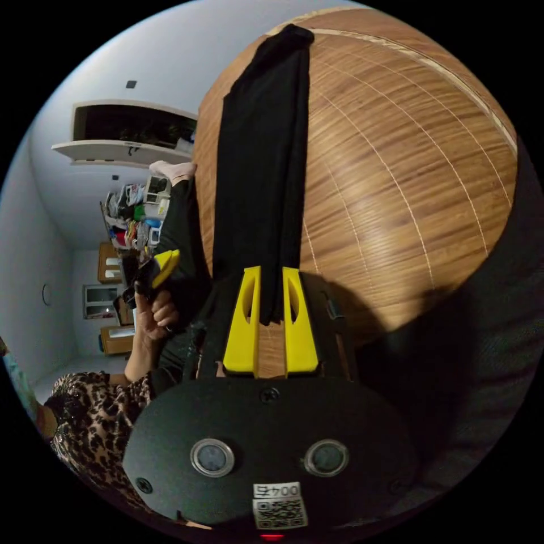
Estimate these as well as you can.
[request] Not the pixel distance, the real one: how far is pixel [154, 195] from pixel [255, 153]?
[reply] Approx. 258.8 centimeters.
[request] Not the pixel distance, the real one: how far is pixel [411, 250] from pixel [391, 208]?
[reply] Approx. 4.8 centimeters.
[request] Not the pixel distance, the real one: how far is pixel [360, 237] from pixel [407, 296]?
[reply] Approx. 8.2 centimeters.
